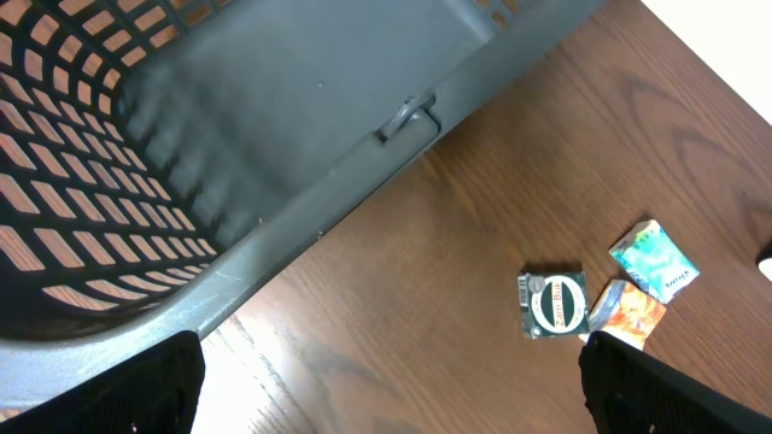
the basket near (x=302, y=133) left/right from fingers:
left 3 in
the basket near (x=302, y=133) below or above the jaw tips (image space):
above
